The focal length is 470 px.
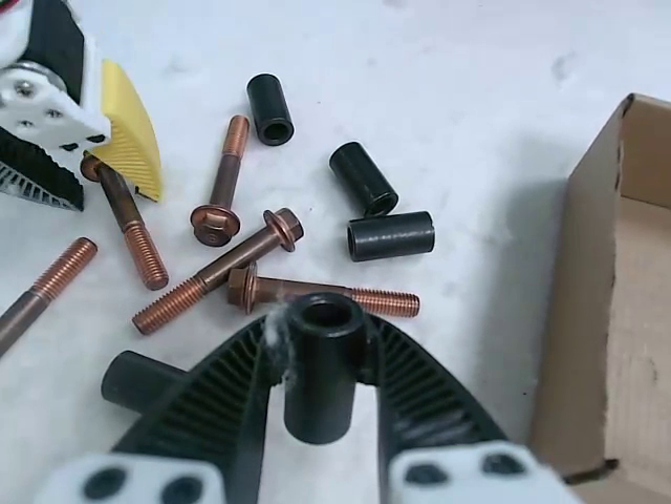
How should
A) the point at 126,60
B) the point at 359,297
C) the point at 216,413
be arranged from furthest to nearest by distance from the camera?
the point at 126,60 → the point at 359,297 → the point at 216,413

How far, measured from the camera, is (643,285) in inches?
8.13

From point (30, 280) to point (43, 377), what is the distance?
0.044 metres

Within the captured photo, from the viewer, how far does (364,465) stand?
0.557 ft

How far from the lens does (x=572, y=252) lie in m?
0.199

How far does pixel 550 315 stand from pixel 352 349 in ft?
0.385

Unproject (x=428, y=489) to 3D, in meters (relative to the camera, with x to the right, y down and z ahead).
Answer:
(0.013, 0.036, 0.072)

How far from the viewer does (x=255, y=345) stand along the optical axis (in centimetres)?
11.9

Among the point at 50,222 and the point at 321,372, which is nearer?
the point at 321,372

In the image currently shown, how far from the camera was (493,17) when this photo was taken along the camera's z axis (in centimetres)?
30.8

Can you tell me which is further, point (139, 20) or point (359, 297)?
point (139, 20)

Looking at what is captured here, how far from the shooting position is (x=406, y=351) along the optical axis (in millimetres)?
114

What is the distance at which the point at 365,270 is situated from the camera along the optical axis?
20.8 cm

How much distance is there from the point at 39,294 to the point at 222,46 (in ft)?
0.568

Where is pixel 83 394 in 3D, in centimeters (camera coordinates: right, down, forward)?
(-9.6, 5.2, 17.5)

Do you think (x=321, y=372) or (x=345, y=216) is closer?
(x=321, y=372)

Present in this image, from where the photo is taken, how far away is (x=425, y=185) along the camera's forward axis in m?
0.233

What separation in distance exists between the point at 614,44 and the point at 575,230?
0.171 metres

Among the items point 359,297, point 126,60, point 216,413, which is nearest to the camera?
point 216,413

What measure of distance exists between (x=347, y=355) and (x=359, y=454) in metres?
0.070

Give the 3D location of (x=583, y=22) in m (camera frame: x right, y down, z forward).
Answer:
(0.157, -0.151, 0.311)

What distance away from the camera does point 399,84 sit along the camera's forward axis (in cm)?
27.1

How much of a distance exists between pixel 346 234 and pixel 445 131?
85mm
